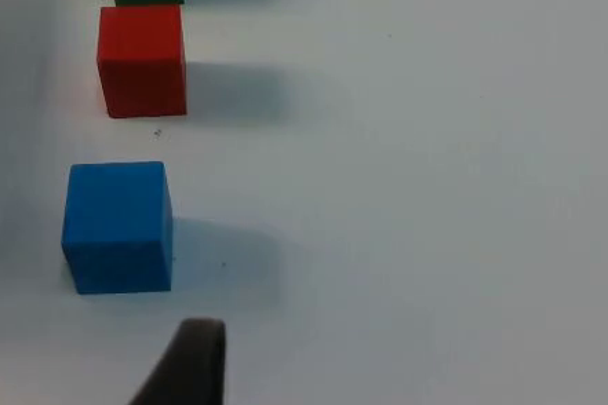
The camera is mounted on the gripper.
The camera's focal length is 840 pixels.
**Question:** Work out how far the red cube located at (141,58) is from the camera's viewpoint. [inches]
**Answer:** 19.6 in

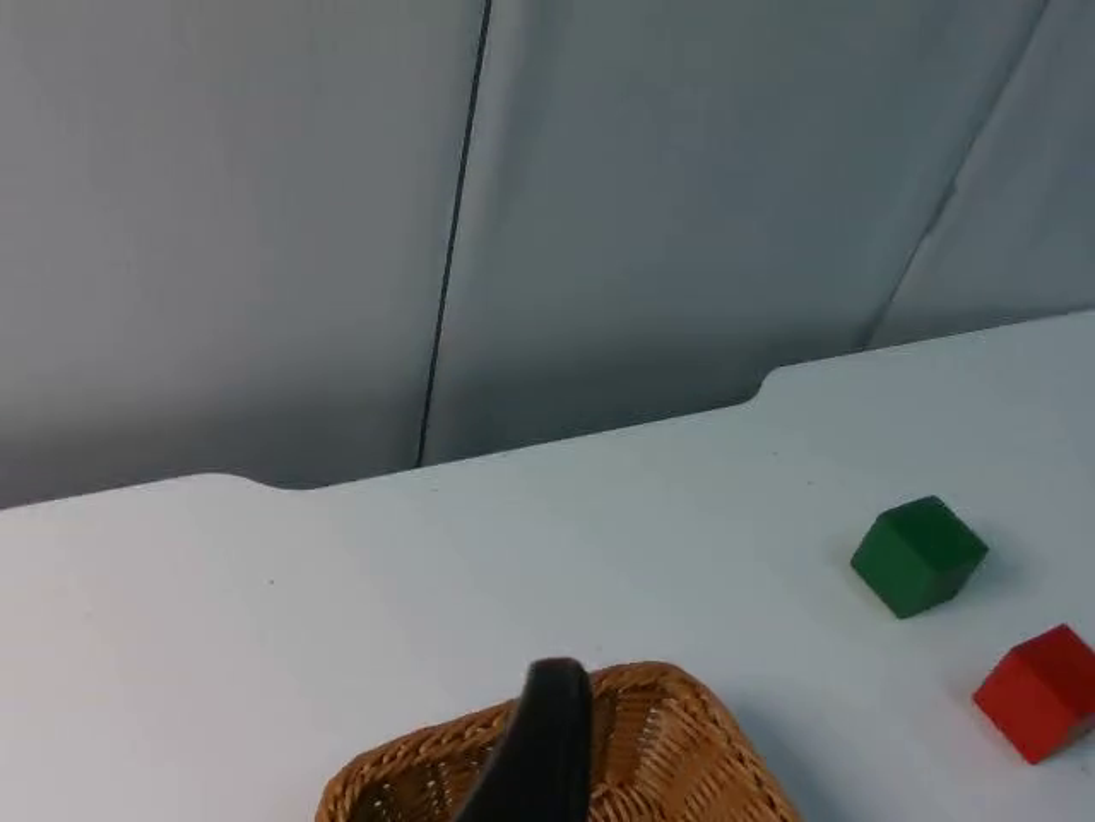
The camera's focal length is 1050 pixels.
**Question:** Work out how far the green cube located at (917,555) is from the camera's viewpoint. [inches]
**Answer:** 25.3 in

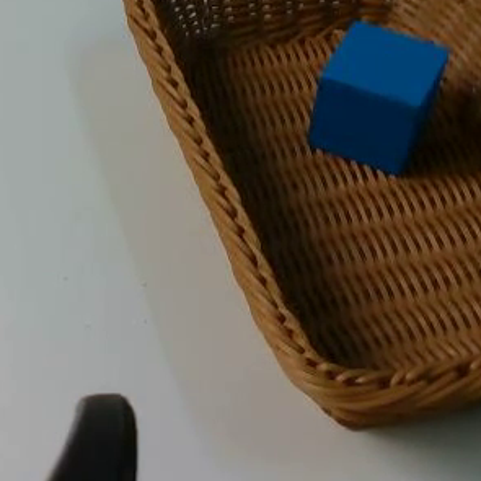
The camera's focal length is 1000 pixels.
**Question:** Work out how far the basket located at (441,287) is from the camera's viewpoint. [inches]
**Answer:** 18.9 in

